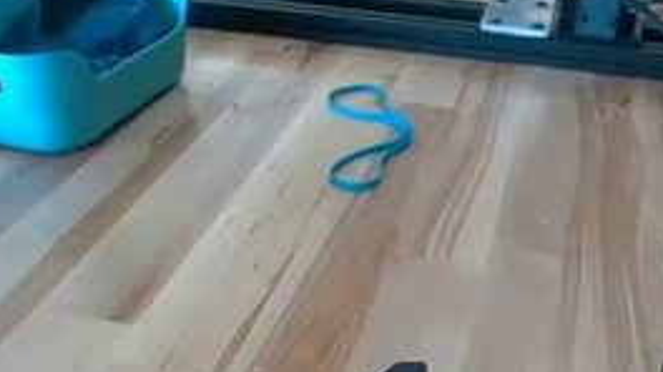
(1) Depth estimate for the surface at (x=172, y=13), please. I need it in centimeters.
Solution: 54.8 cm.
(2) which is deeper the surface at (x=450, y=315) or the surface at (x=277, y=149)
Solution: It would be the surface at (x=277, y=149).
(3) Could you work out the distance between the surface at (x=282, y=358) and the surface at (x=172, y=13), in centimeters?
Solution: approx 29.6 cm
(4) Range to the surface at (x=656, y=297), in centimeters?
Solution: Looks like 34.2 cm.
